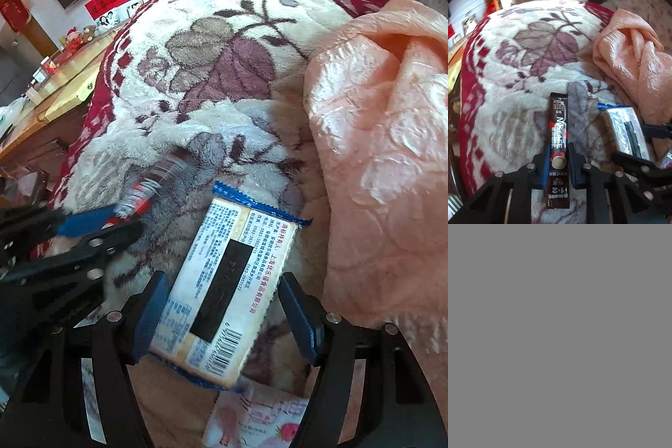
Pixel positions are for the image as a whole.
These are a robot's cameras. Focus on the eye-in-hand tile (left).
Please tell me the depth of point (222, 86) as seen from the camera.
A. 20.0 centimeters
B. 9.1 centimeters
A.
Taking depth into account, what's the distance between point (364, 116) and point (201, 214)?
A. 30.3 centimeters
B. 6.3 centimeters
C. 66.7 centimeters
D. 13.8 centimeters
D.
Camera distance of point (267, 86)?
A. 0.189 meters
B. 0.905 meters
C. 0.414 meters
A.
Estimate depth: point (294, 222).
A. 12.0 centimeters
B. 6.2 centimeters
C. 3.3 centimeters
A.
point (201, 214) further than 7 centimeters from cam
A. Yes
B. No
A.
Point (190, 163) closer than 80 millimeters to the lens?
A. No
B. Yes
A.
